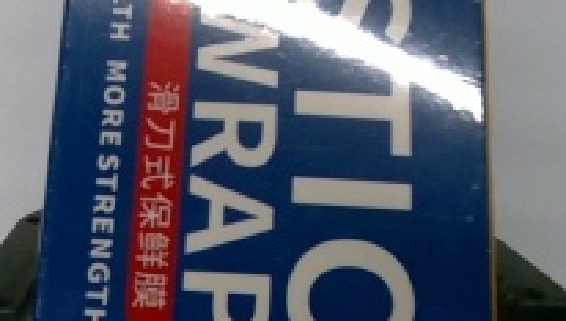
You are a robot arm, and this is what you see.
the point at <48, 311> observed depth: 6.0 centimetres
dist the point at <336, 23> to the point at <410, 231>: 2.5 centimetres
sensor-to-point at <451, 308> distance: 6.6 centimetres
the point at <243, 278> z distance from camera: 6.4 centimetres
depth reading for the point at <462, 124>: 7.1 centimetres
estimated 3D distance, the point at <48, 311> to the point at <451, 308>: 4.3 centimetres
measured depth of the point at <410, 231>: 6.7 centimetres
